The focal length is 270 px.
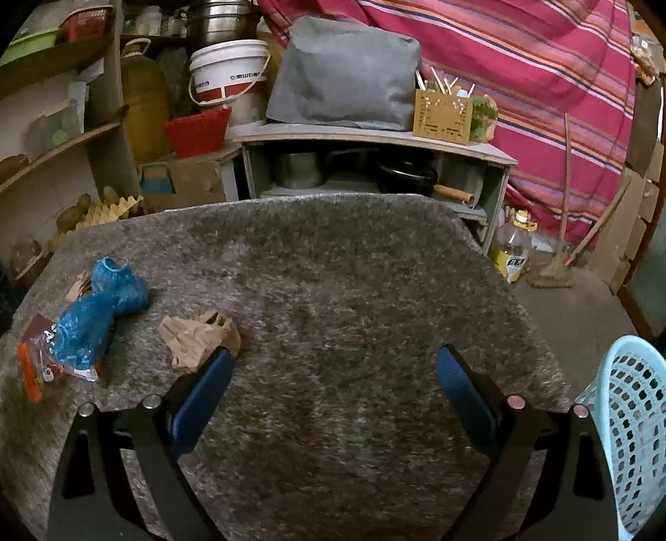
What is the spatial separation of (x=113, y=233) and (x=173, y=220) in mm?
126

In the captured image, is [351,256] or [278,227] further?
[278,227]

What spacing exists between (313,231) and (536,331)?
26.3cm

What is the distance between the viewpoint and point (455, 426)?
0.435 feet

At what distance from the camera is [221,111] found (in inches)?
23.66

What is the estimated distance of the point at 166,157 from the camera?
2.186 feet

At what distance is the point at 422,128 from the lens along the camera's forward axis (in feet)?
1.90

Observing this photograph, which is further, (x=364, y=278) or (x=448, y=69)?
(x=448, y=69)

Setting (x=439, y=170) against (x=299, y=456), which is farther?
(x=439, y=170)

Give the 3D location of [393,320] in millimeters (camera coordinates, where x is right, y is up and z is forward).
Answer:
(48, -40, 204)

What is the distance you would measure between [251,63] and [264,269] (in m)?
0.83

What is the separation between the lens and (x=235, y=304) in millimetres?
222

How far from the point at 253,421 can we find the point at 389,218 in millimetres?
275

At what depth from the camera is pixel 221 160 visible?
57.6 centimetres

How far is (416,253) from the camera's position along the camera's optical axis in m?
0.27

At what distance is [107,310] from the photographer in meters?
0.17

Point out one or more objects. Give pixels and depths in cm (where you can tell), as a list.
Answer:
- low cabinet [375, 161]: 72.6 cm
- light blue laundry basket [637, 423]
- blue bag [95, 318]
- brown paper ball [198, 333]: 14.9 cm

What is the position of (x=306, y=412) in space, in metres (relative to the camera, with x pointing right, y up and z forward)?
(-0.016, -0.089, 0.148)
